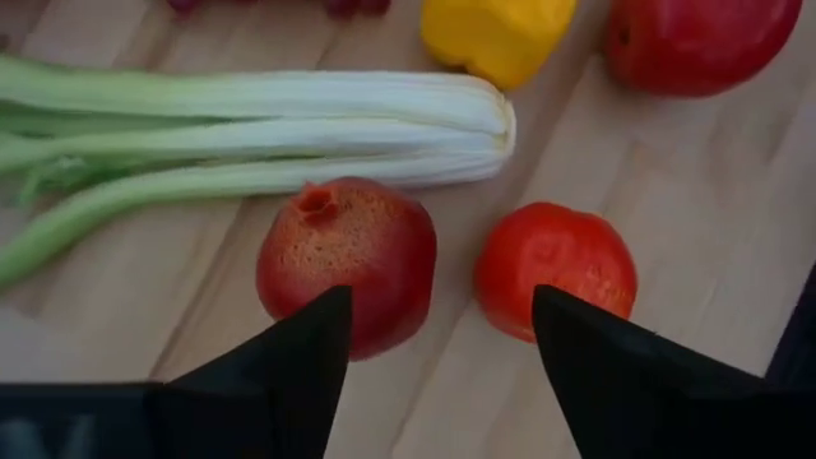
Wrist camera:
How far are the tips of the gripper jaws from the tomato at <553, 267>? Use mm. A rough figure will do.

approx. 85mm

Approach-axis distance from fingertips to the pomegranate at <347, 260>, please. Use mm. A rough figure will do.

approx. 43mm

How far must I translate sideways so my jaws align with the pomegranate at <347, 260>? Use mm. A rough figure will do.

34mm left

